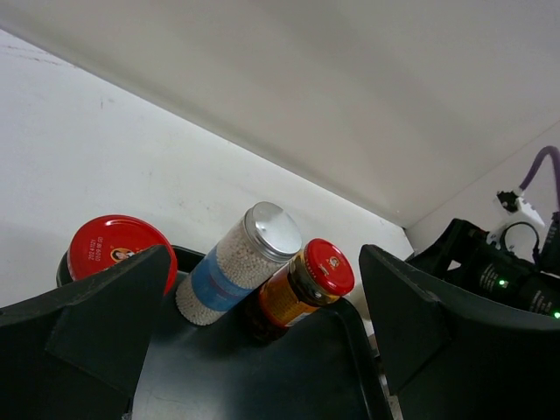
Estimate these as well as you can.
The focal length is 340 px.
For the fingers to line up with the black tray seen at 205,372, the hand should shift 2.5 in to the left.
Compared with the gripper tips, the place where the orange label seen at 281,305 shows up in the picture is lower.
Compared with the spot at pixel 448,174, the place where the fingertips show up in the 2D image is lower.
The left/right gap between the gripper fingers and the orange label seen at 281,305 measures 0.5 in to the right.
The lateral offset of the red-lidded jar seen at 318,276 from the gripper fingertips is 1.9 in to the right.
